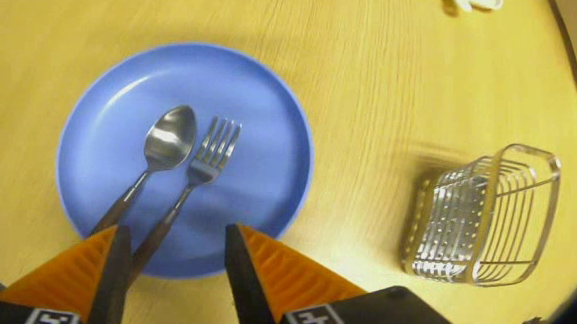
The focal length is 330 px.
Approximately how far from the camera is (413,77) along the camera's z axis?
292 millimetres

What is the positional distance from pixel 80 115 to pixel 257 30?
193mm

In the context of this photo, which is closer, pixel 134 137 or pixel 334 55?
pixel 134 137

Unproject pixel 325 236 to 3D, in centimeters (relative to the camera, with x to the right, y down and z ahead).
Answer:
(3.2, 6.8, 25.7)

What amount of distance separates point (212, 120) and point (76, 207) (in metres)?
0.140

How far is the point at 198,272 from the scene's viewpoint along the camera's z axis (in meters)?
0.217

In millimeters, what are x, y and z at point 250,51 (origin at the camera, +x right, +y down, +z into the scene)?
(-32, -118, 290)

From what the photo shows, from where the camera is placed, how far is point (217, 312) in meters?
0.235

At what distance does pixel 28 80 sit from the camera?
263mm

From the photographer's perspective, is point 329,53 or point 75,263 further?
point 329,53

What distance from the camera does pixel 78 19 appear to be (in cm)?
28.6

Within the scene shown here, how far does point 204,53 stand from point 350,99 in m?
0.137

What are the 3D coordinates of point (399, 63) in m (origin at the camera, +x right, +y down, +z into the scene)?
(0.114, -0.100, 0.295)

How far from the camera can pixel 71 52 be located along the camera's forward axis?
27.5 centimetres

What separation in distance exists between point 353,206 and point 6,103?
1.219ft

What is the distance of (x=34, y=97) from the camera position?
259 mm

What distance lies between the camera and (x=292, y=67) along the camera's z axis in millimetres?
288

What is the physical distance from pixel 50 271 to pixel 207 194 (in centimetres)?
16.2

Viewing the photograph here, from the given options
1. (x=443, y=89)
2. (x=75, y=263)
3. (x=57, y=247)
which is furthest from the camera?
(x=443, y=89)

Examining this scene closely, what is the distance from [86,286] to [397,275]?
23.8 cm

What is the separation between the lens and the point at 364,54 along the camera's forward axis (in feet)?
0.971

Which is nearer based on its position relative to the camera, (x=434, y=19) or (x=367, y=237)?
(x=367, y=237)

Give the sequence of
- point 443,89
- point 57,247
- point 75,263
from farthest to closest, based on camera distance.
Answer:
1. point 443,89
2. point 57,247
3. point 75,263
